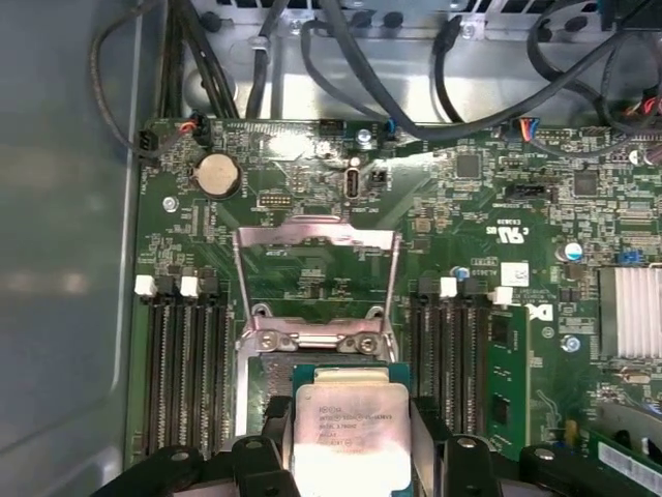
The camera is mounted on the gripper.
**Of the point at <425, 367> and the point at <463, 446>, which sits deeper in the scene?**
The point at <425, 367>

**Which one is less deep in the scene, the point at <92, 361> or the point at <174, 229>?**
The point at <92, 361>

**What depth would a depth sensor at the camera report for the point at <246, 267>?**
Roughly 19.9 cm

